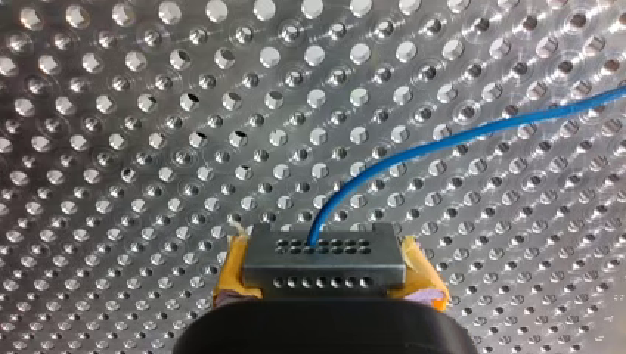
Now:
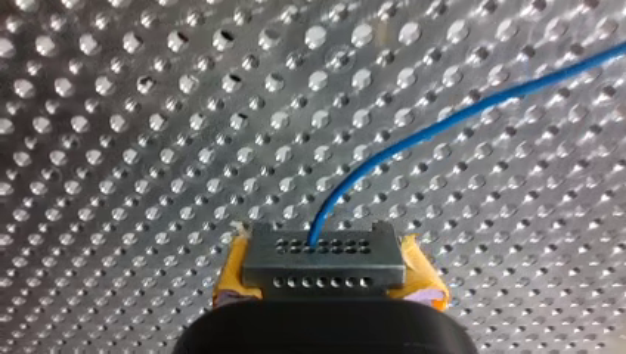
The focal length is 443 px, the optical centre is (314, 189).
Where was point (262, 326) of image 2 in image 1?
on the gripper
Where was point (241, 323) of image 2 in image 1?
on the gripper
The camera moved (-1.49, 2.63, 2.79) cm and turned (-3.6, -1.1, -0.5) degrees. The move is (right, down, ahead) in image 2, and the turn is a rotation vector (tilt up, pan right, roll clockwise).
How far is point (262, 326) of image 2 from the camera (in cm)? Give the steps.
Match in image 1: it moves with the camera, so can't triangulate
Depth by eye ≈ 7.7 cm
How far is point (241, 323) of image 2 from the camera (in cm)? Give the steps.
Match in image 1: it moves with the camera, so can't triangulate
Depth by eye ≈ 7.8 cm
